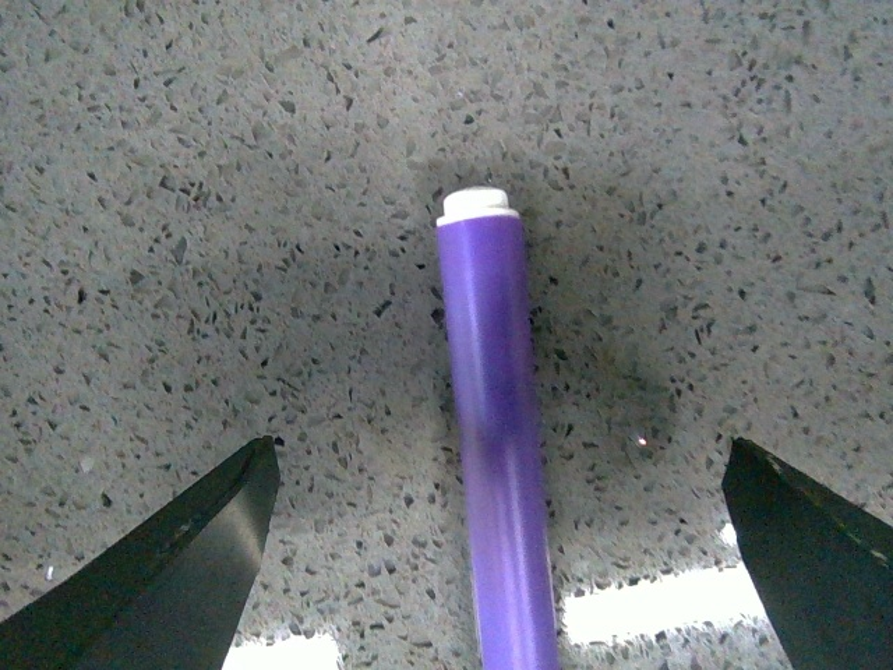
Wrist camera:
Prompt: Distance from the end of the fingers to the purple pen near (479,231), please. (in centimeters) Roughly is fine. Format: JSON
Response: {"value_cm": 4}

